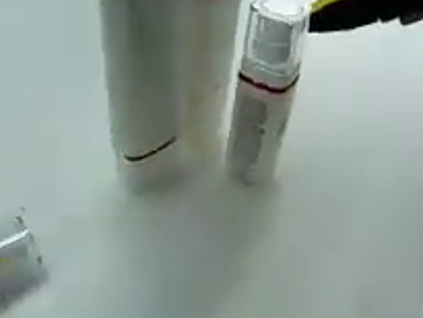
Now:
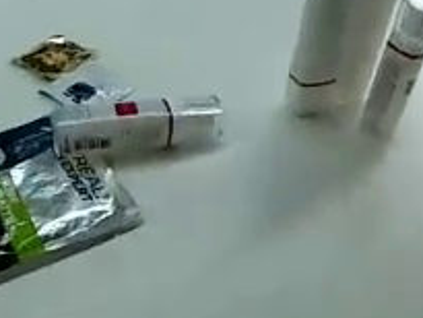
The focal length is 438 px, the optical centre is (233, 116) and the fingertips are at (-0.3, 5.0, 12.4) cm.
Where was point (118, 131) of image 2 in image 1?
out of view
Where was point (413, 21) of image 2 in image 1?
[272, 37]
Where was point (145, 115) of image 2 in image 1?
out of view
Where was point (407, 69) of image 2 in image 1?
[275, 106]
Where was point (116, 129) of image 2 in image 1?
out of view
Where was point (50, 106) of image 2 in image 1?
out of view
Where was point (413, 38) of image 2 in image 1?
[277, 64]
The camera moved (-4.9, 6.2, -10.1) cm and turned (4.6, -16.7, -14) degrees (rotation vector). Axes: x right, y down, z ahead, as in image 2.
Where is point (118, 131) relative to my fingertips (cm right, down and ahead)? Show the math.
Match in image 1: out of view, so can't triangulate
Depth ≈ 29.0 cm
Right of the camera ≈ -7.8 cm
Down from the camera ≈ 1.0 cm
Offset = (right, down, depth) - fingertips = (-7.8, 1.0, 29.0) - (-0.3, 5.0, 12.4) = (-7.5, -4.0, 16.6) cm
If I closed now, would that point be between the fingertips? no
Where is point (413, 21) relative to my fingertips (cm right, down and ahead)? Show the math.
Match in image 1: (272, 37)
Lens distortion: too large to triangulate
Depth ≈ 30.4 cm
Right of the camera ≈ 13.6 cm
Down from the camera ≈ -7.1 cm
Offset = (right, down, depth) - fingertips = (13.6, -7.1, 30.4) - (-0.3, 5.0, 12.4) = (13.9, -12.1, 18.0) cm
If I closed now, would that point be between the fingertips? no
